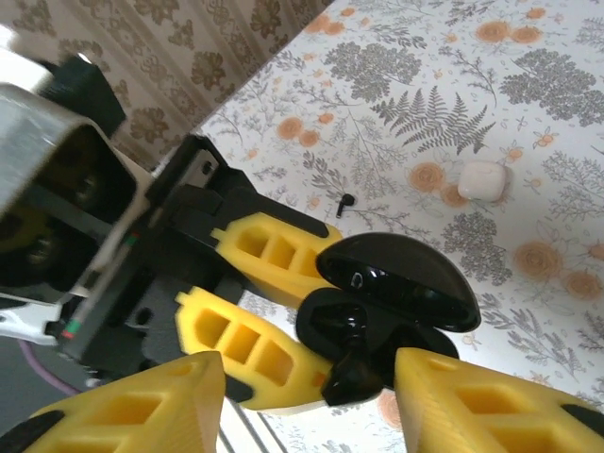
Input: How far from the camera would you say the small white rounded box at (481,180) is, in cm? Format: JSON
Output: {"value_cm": 39.3}
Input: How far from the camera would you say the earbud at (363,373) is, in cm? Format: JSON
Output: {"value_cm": 9.4}
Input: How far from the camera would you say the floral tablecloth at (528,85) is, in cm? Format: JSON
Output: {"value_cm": 44.3}
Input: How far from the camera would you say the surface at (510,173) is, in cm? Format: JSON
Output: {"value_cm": 40.6}
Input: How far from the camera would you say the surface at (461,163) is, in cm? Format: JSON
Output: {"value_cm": 43.0}
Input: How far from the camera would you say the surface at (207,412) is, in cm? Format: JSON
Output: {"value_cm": 8.0}
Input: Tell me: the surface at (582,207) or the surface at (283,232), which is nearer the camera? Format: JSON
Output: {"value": "surface at (283,232)"}
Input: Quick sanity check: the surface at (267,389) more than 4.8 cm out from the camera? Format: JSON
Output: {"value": true}
